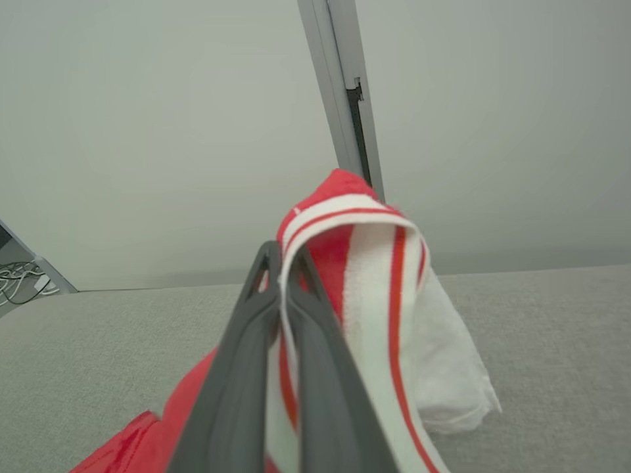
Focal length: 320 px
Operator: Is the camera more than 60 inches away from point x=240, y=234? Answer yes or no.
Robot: No.
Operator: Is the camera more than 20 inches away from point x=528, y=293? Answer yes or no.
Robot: No.
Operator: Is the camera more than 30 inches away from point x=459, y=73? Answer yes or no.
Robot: No.
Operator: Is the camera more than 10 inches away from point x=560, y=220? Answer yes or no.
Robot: Yes.
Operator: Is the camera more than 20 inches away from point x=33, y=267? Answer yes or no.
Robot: Yes.
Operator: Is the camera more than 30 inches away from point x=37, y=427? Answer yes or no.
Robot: No.
